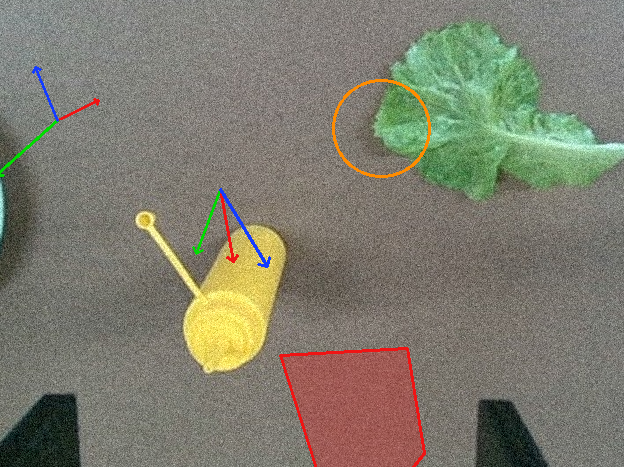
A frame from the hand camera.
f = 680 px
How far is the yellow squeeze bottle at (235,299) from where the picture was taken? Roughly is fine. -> 395 mm
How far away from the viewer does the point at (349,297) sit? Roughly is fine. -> 540 mm
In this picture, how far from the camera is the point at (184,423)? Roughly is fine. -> 581 mm
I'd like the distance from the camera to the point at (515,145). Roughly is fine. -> 472 mm
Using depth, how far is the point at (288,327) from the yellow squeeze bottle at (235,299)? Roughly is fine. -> 162 mm
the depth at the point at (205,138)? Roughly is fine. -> 509 mm
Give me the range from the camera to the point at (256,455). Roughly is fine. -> 586 mm
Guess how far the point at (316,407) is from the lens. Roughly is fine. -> 570 mm
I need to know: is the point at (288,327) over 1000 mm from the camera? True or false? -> false
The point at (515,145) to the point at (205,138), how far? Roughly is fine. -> 226 mm
